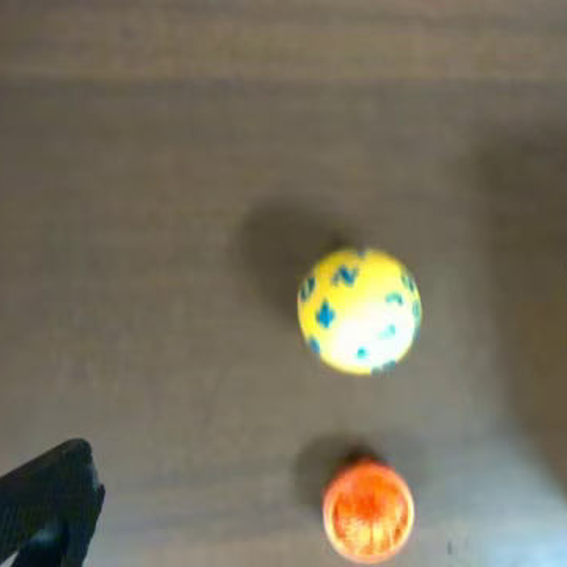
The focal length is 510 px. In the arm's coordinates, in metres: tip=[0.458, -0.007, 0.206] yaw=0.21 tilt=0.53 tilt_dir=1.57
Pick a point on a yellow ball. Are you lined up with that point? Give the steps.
Yellow ball: at (356, 301)
Going straight down, the gripper lands at: (303, 361)
Offset right in the picture ≈ 0.024 m
Offset up in the picture ≈ 0.035 m
Picture right, in the arm's axes = (cos(yaw), sin(yaw)) = (cos(0.21), sin(0.21)) = (0.978, 0.208)
Picture up, in the arm's axes = (-sin(yaw), cos(yaw)) = (-0.208, 0.978)
Move = offset right × picture right + offset up × picture up = 0.024 × (0.978, 0.208) + 0.035 × (-0.208, 0.978) = (0.016, 0.039) m
New position = tip + move = (0.458, -0.007) + (0.016, 0.039) = (0.474, 0.032) m
Length of the move = √(0.016² + 0.039²) = 0.042 m
Lined up (within 0.02 m)? 0.042 ≥ 0.02, so no
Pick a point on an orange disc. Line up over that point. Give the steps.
Orange disc: at (367, 496)
Going straight down, the gripper lands at: (303, 361)
Offset right in the picture ≈ 0.036 m
Offset up in the picture ≈ -0.074 m
Picture right, in the arm's axes = (cos(yaw), sin(yaw)) = (cos(0.21), sin(0.21)) = (0.978, 0.208)
Picture up, in the arm's axes = (-sin(yaw), cos(yaw)) = (-0.208, 0.978)
Move = offset right × picture right + offset up × picture up = 0.036 × (0.978, 0.208) + (-0.074) × (-0.208, 0.978) = (0.051, -0.065) m
New position = tip + move = (0.458, -0.007) + (0.051, -0.065) = (0.509, -0.072) m
Length of the move = √(0.051² + (-0.065)²) = 0.083 m
Lined up before moving (within 0.02 m)? 0.083 ≥ 0.02, so no
